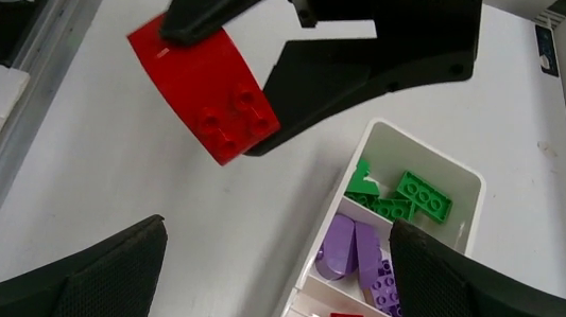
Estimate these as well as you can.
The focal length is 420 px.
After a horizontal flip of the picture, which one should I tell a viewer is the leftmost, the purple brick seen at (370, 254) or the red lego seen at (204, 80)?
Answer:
the purple brick
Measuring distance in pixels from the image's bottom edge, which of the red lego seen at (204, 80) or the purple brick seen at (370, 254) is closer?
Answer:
the purple brick
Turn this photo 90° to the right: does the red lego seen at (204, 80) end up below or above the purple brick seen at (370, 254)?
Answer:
above
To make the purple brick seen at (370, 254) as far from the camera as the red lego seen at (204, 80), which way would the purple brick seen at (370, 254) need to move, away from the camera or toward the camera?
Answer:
toward the camera
